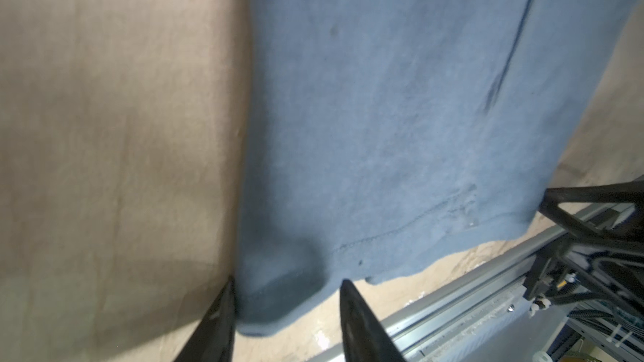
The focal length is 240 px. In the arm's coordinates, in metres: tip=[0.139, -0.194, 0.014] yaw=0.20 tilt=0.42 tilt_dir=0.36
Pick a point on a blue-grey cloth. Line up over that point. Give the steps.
Blue-grey cloth: pixel (430, 51)
Going straight down, the gripper lands at: (281, 282)
Error right in the image ≈ 0.049 m
Error up in the image ≈ 0.081 m
Image right, in the arm's axes = (cos(yaw), sin(yaw)) = (cos(0.20), sin(0.20)) = (0.980, 0.199)
Image up, in the arm's axes = (-sin(yaw), cos(yaw)) = (-0.199, 0.980)
Move = error right · image right + error up · image up = 0.049 · (0.980, 0.199) + 0.081 · (-0.199, 0.980) = (0.032, 0.089) m
Target = tip + move = (0.139, -0.194) + (0.032, 0.089) = (0.171, -0.105) m
Distance to move = √(0.032² + 0.089²) = 0.095 m
Lined up before moving (within 0.02 m)? 0.095 ≥ 0.02, so no
